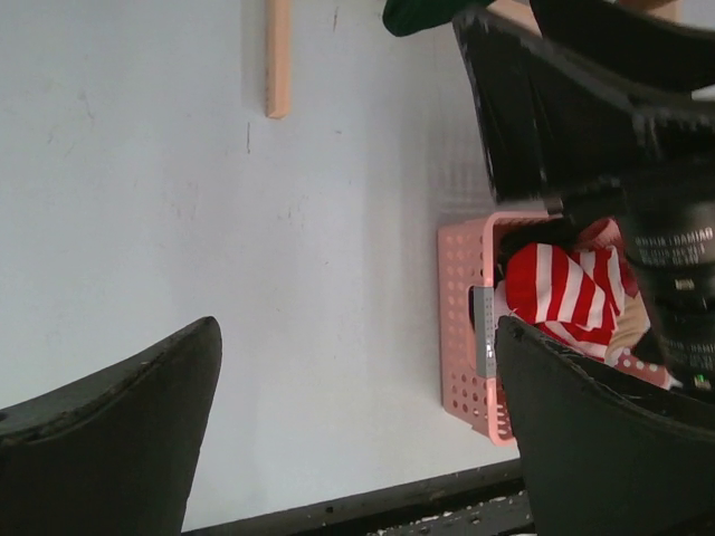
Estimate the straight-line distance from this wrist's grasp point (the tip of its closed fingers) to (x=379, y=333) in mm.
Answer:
313

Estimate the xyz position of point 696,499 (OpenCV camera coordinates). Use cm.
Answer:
(4.3, 3.0, 6.0)

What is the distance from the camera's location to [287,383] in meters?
0.412

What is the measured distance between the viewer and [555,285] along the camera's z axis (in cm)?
46.2

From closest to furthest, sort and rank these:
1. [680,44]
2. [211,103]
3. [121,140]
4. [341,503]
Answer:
[680,44] < [121,140] < [211,103] < [341,503]

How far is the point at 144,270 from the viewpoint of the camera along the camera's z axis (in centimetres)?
35.5

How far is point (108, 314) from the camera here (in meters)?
0.344

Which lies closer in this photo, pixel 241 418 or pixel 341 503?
pixel 241 418

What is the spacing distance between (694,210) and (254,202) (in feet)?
0.995

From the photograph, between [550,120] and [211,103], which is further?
[211,103]

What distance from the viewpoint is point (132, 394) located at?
0.300ft

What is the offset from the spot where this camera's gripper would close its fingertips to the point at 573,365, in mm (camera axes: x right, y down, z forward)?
(45, 2, -50)

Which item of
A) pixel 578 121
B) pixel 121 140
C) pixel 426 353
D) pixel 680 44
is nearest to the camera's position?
pixel 578 121

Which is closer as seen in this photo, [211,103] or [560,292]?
[211,103]

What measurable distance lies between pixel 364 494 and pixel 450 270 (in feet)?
0.753

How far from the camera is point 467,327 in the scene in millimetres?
448

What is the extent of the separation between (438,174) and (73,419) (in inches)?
17.75

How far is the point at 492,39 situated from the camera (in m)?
0.187

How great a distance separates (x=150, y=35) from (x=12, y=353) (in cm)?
24.4

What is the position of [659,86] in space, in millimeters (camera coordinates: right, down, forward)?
(145, -87, 227)

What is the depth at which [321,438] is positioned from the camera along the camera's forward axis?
430 mm

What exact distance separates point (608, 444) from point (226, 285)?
33.9 centimetres

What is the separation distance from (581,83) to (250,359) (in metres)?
0.314

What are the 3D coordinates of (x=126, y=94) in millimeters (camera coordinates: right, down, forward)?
(-167, -126, 347)

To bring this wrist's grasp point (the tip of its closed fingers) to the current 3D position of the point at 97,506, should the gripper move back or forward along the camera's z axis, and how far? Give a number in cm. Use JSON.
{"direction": "back", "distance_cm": 7.0}

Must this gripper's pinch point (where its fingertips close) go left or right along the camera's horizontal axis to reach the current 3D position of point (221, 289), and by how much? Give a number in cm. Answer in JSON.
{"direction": "left", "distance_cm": 10.8}

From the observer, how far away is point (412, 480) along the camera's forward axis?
0.481m
